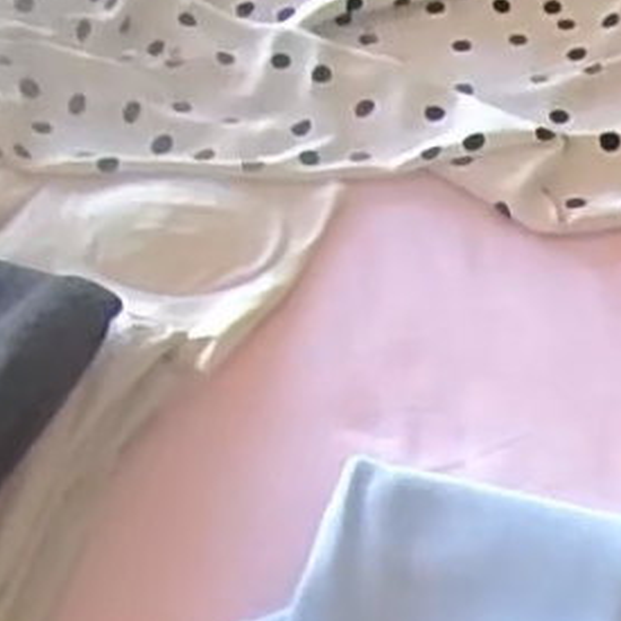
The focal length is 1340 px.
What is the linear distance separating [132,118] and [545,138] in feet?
0.745

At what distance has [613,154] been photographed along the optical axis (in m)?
0.710

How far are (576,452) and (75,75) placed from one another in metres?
0.369

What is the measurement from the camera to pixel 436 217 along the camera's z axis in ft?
2.222

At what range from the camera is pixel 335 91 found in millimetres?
751

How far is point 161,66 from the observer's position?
0.781 metres

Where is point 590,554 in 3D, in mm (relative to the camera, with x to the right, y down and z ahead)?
(109, 95, 512)

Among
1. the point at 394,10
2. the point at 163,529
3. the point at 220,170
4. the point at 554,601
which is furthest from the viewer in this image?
the point at 394,10

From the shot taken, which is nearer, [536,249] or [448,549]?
[448,549]

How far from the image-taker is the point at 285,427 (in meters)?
0.593

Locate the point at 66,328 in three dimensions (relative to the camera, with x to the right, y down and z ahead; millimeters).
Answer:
(-96, 7, 535)

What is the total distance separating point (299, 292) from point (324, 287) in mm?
12

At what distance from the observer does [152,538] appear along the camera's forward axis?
55.4 cm

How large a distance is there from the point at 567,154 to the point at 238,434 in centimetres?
24.6

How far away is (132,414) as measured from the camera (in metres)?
0.582

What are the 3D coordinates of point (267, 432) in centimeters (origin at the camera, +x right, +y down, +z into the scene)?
(-1.9, 5.4, 59.0)

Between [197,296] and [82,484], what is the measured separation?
0.124 meters

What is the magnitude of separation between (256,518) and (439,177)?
22.5 cm

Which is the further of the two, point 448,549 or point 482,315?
point 482,315

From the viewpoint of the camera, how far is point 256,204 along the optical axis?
690 mm

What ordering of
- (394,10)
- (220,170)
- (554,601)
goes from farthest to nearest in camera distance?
(394,10) > (220,170) > (554,601)

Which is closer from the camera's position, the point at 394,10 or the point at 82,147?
the point at 82,147

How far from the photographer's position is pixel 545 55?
0.795 m
